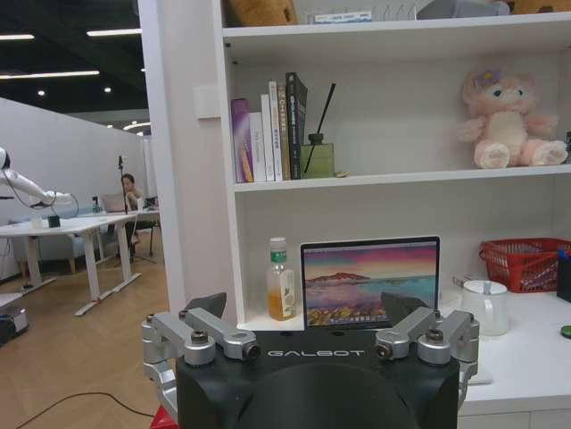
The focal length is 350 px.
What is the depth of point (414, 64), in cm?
101.6
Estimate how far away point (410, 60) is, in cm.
101.1
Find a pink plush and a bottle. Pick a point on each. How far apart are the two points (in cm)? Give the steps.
Pink plush: at (500, 100), depth ≈ 93.1 cm
Bottle: at (280, 274), depth ≈ 85.4 cm
Difference in the image plane ≈ 74.5 cm
Depth difference = 93.1 − 85.4 = 7.7 cm
Total distance = √(difference in the image plane² + depth difference²) = √(74.5² + 7.7²) = 74.9 cm
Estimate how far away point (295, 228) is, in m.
1.078
